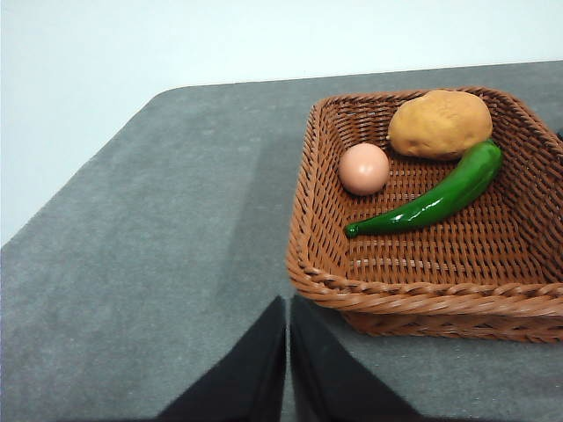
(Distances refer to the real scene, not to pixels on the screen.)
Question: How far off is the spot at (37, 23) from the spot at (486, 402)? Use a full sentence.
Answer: The spot at (486, 402) and the spot at (37, 23) sit about 79.8 cm from each other.

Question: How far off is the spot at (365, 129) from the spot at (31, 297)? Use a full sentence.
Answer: The spot at (31, 297) and the spot at (365, 129) sit about 33.9 cm from each other.

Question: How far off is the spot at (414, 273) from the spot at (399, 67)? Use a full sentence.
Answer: The spot at (399, 67) and the spot at (414, 273) sit about 51.8 cm from each other.

